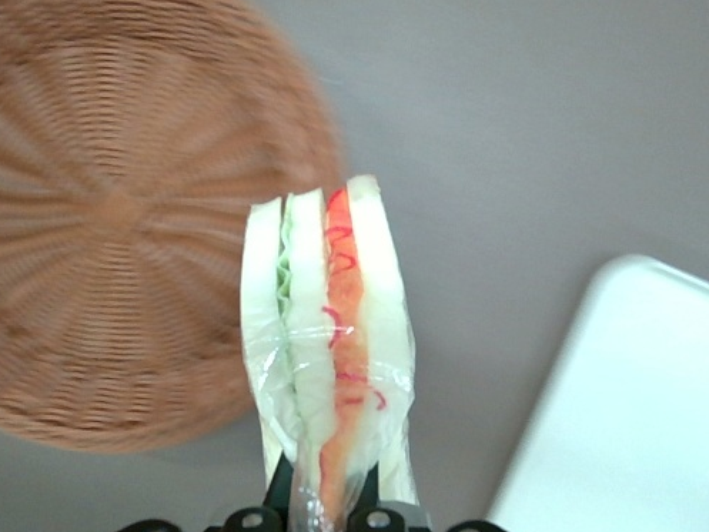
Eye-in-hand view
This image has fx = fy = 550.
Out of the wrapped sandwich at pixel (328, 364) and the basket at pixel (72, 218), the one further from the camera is the basket.
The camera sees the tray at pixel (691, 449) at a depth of 39.2 cm.
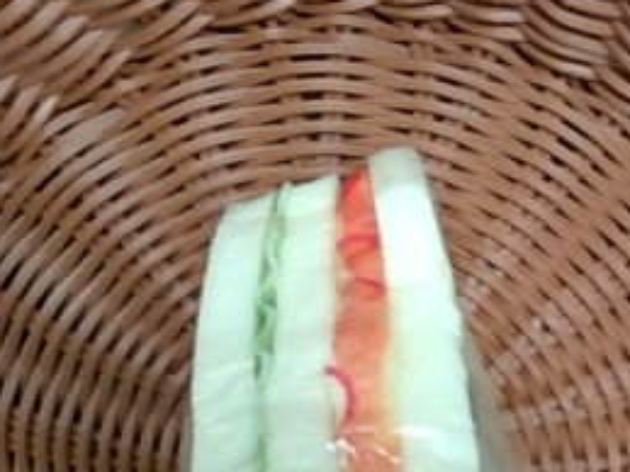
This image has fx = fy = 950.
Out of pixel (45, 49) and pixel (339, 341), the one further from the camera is pixel (45, 49).
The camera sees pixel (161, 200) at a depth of 23.4 cm.
